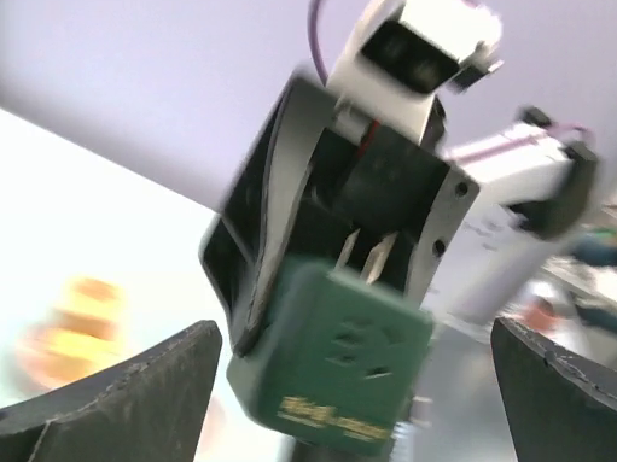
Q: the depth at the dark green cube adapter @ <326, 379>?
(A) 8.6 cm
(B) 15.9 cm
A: (B)
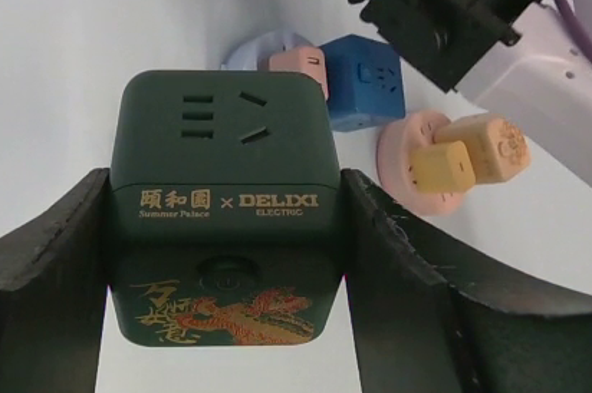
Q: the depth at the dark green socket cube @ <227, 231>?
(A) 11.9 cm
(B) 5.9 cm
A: (A)
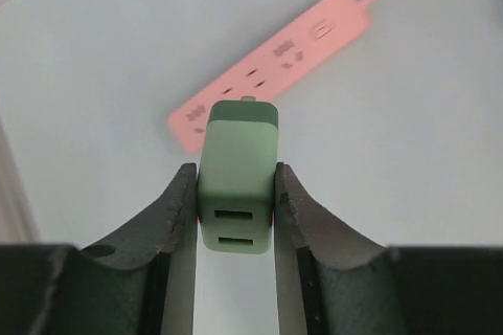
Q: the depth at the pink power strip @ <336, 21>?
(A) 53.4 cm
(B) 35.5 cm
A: (B)
